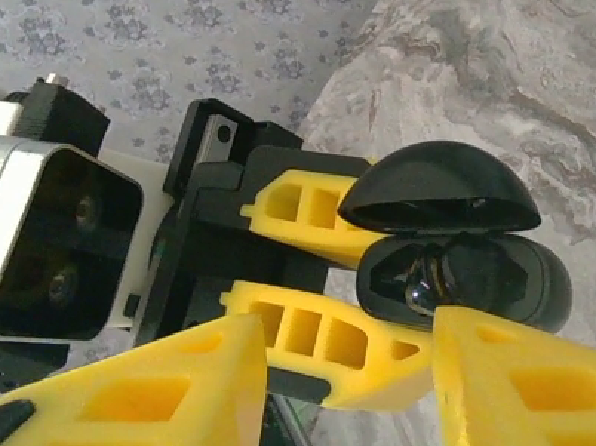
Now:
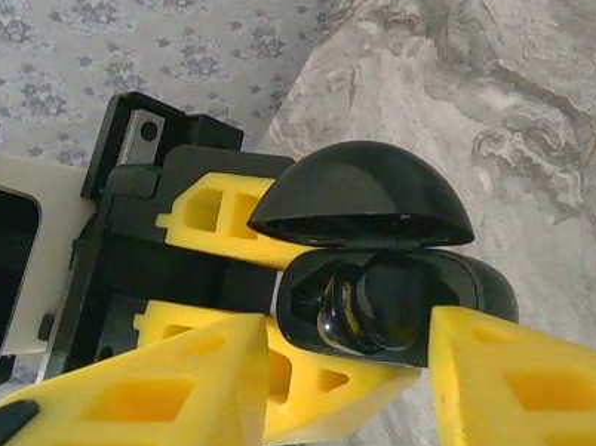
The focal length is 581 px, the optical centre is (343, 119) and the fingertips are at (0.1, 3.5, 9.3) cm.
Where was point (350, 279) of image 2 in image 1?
[436, 255]
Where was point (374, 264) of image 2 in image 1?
[453, 244]
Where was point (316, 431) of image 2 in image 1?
[385, 399]
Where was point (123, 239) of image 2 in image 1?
[209, 226]
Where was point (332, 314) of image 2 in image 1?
[421, 284]
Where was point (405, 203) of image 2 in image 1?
[484, 190]
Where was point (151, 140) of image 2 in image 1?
[226, 142]
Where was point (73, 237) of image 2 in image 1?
[156, 227]
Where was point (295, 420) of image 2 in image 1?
[369, 385]
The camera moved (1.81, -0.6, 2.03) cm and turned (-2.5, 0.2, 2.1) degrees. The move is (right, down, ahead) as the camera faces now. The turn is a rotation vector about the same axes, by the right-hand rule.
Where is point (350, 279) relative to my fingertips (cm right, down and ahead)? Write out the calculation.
Match in image 1: (436, 255)
Lens distortion: small
Corrected for the turn = (436, 255) rotated by (2.5, -0.2, -2.1) degrees = (438, 225)
Disparity in x = 438 - 350 = 88 px
Pixels from centre = 438 - 343 = 95 px
Depth = (focal length × move right - pixels from centre × move ahead) / disparity = (581 × 1.81 - 95 × 2.03) / 88 = (1051.61 - 192.85) / 88 = 858.76 / 88 = 9.8 cm
Right of the camera = (x - centre x) × depth / focal length = (350 - 343) × 9.8 / 581 = 0.1 cm
Down from the camera = (y - centre y) × depth / focal length = (279 - 119) × 9.8 / 581 = 2.7 cm
Offset = (right, down, depth) - fingertips = (0.1, 2.7, 9.8) - (0.1, 3.5, 9.3) = (0.0, -0.8, 0.5) cm
Between the fingers? maybe
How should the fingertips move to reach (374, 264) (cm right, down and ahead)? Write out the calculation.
Match in image 1: (453, 244)
Lens distortion: small
Corrected for the turn = (453, 244) rotated by (2.5, -0.2, -2.1) degrees = (454, 214)
Disparity in x = 454 - 374 = 80 px
Pixels from centre = 454 - 343 = 111 px
Depth = (focal length × move right - pixels from centre × move ahead) / disparity = (581 × 1.81 - 111 × 2.03) / 80 = (1051.61 - 225.33) / 80 = 826.28 / 80 = 10.3 cm
Right of the camera = (x - centre x) × depth / focal length = (374 - 343) × 10.3 / 581 = 0.5 cm
Down from the camera = (y - centre y) × depth / focal length = (264 - 119) × 10.3 / 581 = 2.6 cm
Offset = (right, down, depth) - fingertips = (0.5, 2.6, 10.3) - (0.1, 3.5, 9.3) = (0.4, -0.9, 1.0) cm
Between the fingers? maybe
